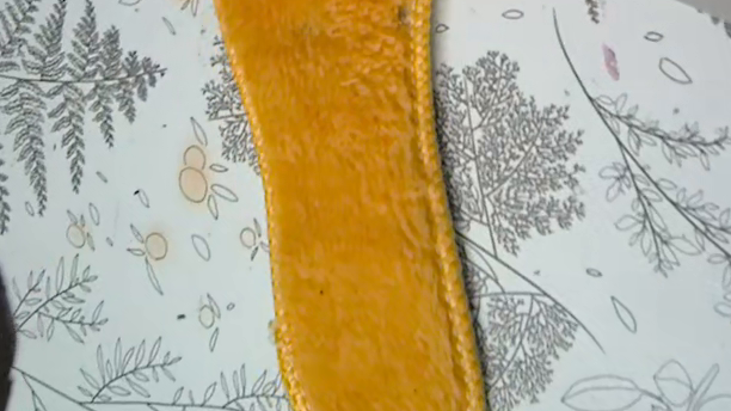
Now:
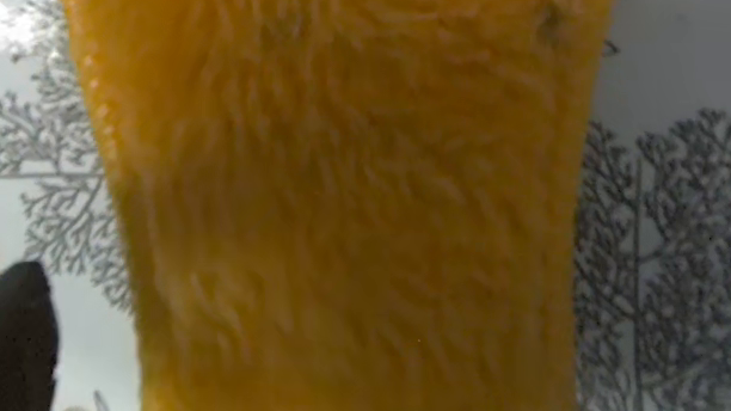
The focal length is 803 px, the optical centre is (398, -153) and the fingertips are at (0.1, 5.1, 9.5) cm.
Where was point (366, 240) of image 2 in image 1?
[339, 119]
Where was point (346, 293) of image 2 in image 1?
[335, 144]
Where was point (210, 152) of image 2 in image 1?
[278, 87]
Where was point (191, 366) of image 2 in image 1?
[282, 187]
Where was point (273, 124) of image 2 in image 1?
[298, 71]
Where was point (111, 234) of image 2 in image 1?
[252, 139]
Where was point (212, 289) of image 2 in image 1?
[286, 150]
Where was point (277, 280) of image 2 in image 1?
[309, 142]
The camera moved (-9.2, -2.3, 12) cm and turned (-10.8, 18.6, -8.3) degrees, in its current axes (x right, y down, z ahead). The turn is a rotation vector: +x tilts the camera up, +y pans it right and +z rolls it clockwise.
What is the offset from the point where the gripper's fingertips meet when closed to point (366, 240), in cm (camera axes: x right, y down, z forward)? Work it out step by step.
Match in image 1: (339, 119)
Lens distortion: small
Corrected for the turn = (339, 119) rotated by (10.8, -18.6, 8.3) degrees = (39, -57)
Disparity in x = 39 − 366 = -327 px
Pixels from centre = 39 − 398 = -359 px
Depth = (focal length × move right − pixels from centre × move ahead) / disparity = (803 × (-9.2) − (-359) × 12) / (-327) = (-7387.6 − (-4308)) / (-327) = -3079.6 / (-327) = 9.4 cm
Right of the camera ≈ -0.4 cm
Down from the camera ≈ 4.3 cm
Offset = (right, down, depth) − fingertips = (-0.4, 4.3, 9.4) − (0.1, 5.1, 9.5) = (-0.5, -0.8, -0.1) cm
Is that point where the fingertips would close? yes
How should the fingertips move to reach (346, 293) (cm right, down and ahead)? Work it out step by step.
Match in image 1: (335, 144)
Lens distortion: small
Corrected for the turn = (335, 144) rotated by (10.8, -18.6, 8.3) degrees = (32, -33)
Disparity in y = -33 − 293 = -326 px
Pixels from centre = -33 − (-153) = 120 px
Depth = (focal length × move down − pixels from centre × move ahead) / disparity = (803 × (-2.3) − 120 × 12) / (-326) = (-1846.9 − 1440) / (-326) = -3286.9 / (-326) = 10.1 cm
Right of the camera ≈ -0.7 cm
Down from the camera ≈ 5.2 cm
Offset = (right, down, depth) − fingertips = (-0.7, 5.2, 10.1) − (0.1, 5.1, 9.5) = (-0.8, 0.1, 0.6) cm
Is that point where the fingertips would close? yes
